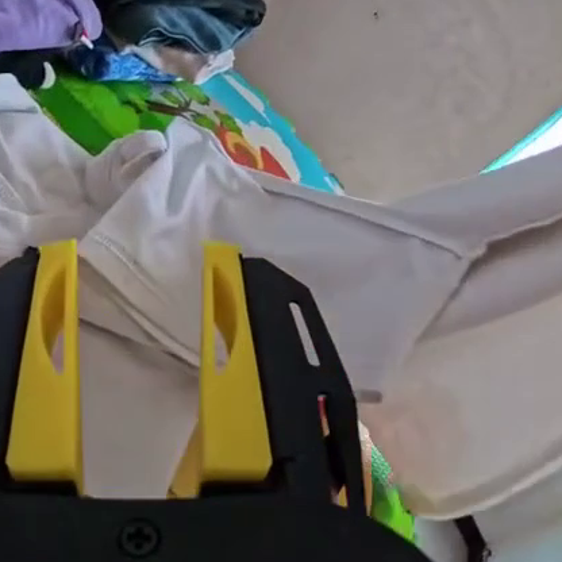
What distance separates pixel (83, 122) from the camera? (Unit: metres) approximately 0.322m
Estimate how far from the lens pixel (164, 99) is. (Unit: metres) approximately 0.456m
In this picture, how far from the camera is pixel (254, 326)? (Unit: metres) approximately 0.094m
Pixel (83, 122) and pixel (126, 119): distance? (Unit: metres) approximately 0.063m
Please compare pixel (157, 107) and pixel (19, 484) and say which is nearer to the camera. pixel (19, 484)
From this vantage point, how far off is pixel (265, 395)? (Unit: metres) approximately 0.081m
